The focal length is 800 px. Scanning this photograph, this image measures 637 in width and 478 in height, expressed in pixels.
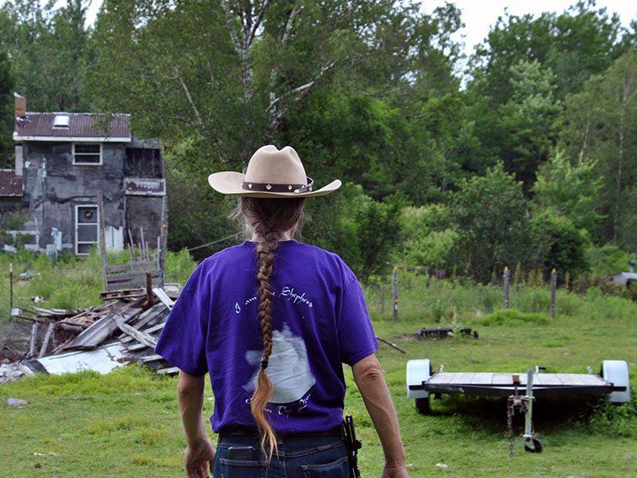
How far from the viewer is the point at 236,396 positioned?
9.53ft

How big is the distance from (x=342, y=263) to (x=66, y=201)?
30161 mm

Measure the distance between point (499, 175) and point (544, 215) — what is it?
4833 mm

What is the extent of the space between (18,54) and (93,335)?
44417 mm

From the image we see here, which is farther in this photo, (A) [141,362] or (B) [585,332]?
(B) [585,332]

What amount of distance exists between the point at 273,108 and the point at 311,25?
7.76 ft

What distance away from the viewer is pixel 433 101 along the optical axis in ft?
74.6

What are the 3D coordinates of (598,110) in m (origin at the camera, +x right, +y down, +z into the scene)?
(16.27, -7.44, 46.91)

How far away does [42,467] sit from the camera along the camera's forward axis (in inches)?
288

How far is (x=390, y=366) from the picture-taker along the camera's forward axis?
1410cm

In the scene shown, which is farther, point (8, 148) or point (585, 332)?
point (8, 148)

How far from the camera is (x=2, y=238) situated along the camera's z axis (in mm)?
30901

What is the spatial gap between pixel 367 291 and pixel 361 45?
7046 millimetres

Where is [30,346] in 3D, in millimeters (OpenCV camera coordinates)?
(-5206, 1936, 14227)

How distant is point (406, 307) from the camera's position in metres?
21.6

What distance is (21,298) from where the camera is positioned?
19.6 m

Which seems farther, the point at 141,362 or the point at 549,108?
the point at 549,108

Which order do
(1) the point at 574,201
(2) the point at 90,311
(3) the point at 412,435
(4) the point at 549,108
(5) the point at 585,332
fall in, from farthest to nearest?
1. (4) the point at 549,108
2. (1) the point at 574,201
3. (5) the point at 585,332
4. (2) the point at 90,311
5. (3) the point at 412,435

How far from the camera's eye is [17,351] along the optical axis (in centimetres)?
1420

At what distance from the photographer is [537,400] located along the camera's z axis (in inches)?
395

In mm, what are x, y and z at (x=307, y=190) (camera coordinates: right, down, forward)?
(-46, -192, 3191)

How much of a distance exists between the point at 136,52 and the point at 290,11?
4.52m

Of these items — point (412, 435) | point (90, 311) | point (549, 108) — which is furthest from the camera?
point (549, 108)
